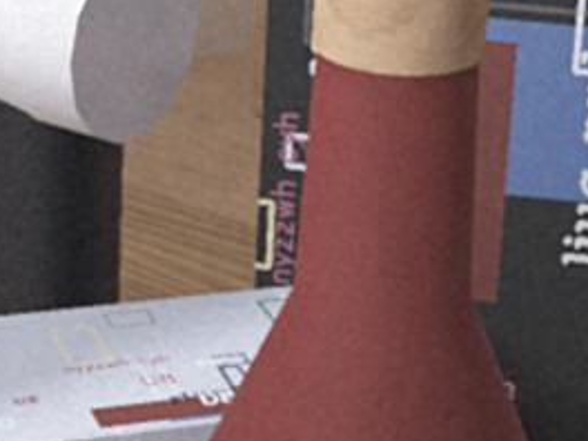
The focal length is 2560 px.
Input: Tell me the distance from the viewpoint to the spot at pixel (10, 201). Report lengths in centimetres. Format: JSON
Output: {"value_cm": 72.6}
Input: Q: distance between the spot at pixel (217, 377) and the spot at pixel (10, 201)? Report lengths in centimetres. Format: JSON
Output: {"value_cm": 19.1}
Input: Along the viewing direction, how far away is the spot at pixel (163, 388)? Report lengths in centimetres. Format: JSON
Output: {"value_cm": 54.4}
Input: Need the farther of the spot at pixel (168, 286) and the spot at pixel (63, 201) from the camera. Format: JSON
Output: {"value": "spot at pixel (168, 286)"}
Input: Please identify which of the spot at pixel (217, 377) and the spot at pixel (384, 43) is nearest the camera. Format: JSON
Output: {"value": "spot at pixel (384, 43)"}
Input: The spot at pixel (168, 286) is how far from the spot at pixel (268, 148)? Report lengths in centimetres. Format: JSON
Output: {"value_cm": 41.1}
